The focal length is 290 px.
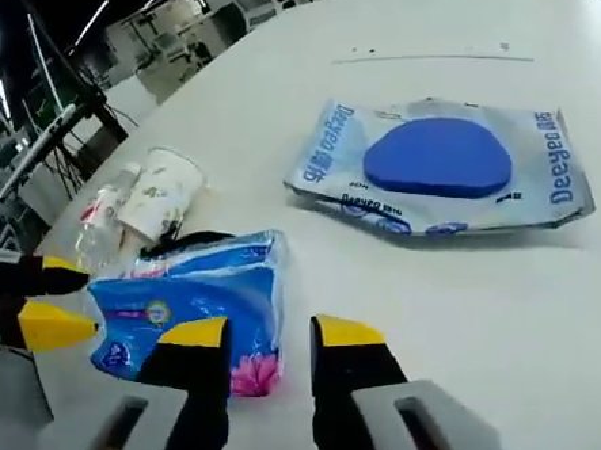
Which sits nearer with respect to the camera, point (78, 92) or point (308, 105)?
point (308, 105)

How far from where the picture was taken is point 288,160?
26.3 cm

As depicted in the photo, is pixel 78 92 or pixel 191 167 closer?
pixel 191 167

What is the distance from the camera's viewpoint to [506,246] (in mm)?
139

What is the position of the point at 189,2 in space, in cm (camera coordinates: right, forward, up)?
(-192.8, 373.8, 403.7)

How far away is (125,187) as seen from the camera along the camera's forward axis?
28.9 centimetres

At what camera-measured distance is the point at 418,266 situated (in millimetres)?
158

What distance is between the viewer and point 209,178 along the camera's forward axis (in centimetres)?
29.7

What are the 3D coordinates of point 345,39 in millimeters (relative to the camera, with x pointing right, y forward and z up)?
(88, 417, 315)

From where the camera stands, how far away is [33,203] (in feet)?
3.836

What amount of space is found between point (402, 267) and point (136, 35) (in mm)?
5865

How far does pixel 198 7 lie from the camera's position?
3.820 meters

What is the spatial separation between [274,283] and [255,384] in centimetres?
5.4

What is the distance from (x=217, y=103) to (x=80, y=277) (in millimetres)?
366

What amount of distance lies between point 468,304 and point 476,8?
0.548 metres

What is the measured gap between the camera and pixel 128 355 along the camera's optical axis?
5.49 inches

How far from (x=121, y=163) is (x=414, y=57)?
0.522 m

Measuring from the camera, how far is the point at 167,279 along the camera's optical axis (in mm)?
163

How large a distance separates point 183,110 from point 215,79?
0.390 feet

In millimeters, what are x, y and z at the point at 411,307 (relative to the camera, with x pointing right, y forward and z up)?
(62, 146, -46)

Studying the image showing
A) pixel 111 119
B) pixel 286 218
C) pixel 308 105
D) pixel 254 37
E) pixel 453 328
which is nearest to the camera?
pixel 453 328

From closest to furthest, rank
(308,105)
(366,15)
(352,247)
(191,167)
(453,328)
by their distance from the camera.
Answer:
(453,328), (352,247), (191,167), (308,105), (366,15)

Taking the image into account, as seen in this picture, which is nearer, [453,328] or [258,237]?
[453,328]
